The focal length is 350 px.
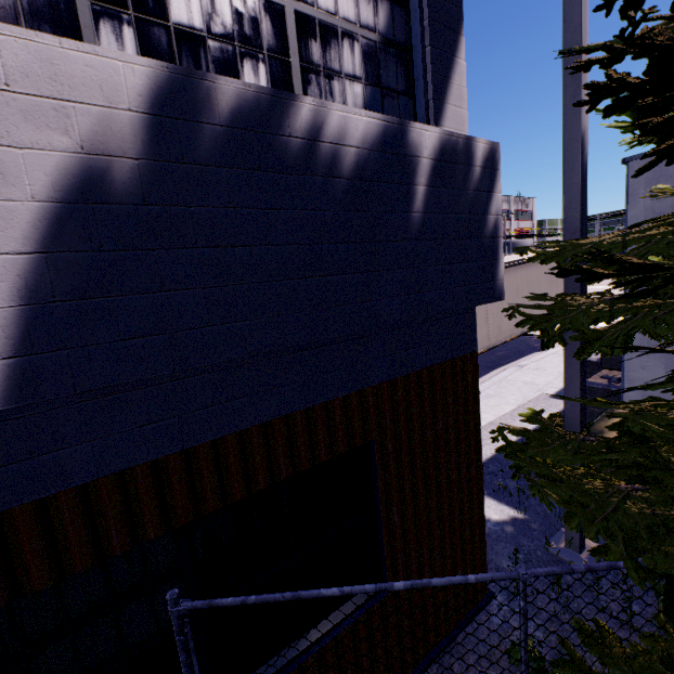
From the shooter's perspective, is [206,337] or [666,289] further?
[666,289]

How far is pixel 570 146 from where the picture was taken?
3.70 metres

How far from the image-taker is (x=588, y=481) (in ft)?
8.28

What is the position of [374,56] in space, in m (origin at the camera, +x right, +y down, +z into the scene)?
(0.30, -2.26, 2.78)

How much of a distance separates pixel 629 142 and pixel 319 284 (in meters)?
4.24

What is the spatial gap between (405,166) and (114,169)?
1.92 metres

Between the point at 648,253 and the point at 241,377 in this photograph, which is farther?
the point at 648,253

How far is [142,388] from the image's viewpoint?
189cm

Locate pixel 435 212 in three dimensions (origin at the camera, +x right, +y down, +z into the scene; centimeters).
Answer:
(80, -102, 283)

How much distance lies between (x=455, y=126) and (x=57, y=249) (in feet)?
10.7

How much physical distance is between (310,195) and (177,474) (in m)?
1.86

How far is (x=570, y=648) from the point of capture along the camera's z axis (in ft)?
6.64

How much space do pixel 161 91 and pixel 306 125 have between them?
0.80 m

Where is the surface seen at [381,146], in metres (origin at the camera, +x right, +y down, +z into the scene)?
(0.32, -1.36, 2.46)

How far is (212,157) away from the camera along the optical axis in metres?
1.82

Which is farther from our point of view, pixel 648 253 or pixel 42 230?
pixel 648 253

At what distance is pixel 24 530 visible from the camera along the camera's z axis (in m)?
1.66

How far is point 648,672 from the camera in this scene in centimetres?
191

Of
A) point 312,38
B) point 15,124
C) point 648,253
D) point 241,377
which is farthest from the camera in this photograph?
point 648,253

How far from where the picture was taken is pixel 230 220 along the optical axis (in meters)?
1.90

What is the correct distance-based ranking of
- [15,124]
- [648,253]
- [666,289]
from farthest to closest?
[666,289], [648,253], [15,124]

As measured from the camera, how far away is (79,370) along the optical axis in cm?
157

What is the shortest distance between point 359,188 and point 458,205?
110 centimetres
